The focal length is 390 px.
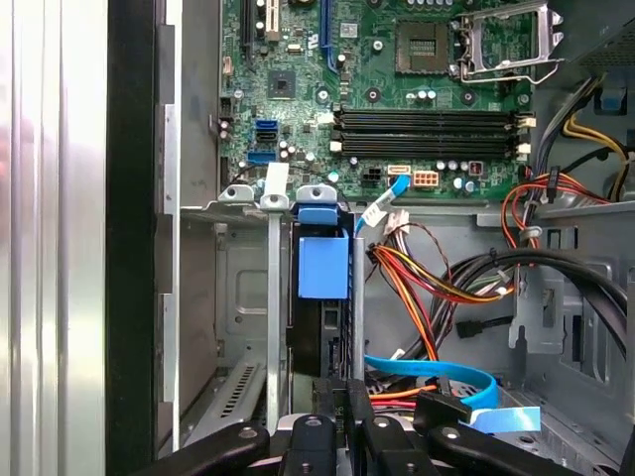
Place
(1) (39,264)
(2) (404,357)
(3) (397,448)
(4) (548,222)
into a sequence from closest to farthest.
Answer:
(3) (397,448) → (2) (404,357) → (4) (548,222) → (1) (39,264)

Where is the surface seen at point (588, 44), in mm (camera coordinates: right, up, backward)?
(177, 130, -253)

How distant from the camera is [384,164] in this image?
304 mm

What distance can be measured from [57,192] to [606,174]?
0.45 meters

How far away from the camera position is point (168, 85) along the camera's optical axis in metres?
0.16

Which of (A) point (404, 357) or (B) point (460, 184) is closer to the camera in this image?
(A) point (404, 357)

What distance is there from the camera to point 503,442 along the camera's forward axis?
0.10 metres

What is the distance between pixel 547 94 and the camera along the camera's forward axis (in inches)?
12.38

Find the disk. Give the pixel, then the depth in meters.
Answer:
(319, 288), 0.167 meters

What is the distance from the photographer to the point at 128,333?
151 mm

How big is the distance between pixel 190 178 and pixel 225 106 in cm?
8.3

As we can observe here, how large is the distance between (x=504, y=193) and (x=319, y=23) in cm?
19.7

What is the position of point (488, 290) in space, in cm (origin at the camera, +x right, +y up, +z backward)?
(12.4, -3.4, -28.3)

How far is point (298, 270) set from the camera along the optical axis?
16.9 centimetres

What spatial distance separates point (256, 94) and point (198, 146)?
0.240ft

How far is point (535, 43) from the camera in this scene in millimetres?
291

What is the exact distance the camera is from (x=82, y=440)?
1.076ft

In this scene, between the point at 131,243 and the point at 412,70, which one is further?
the point at 412,70
